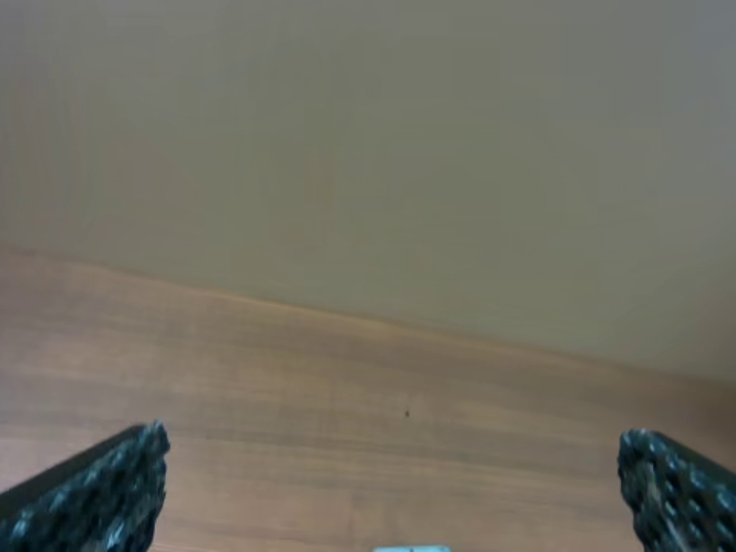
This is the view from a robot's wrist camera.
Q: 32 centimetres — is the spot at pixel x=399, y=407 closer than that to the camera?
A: No
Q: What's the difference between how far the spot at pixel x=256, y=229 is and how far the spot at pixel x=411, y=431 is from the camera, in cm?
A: 11.1 centimetres
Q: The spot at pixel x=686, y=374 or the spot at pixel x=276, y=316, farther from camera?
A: The spot at pixel x=686, y=374
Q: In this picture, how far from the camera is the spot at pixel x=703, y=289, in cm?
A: 67.6 centimetres
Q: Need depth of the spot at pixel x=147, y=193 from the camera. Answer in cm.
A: 59.7 centimetres
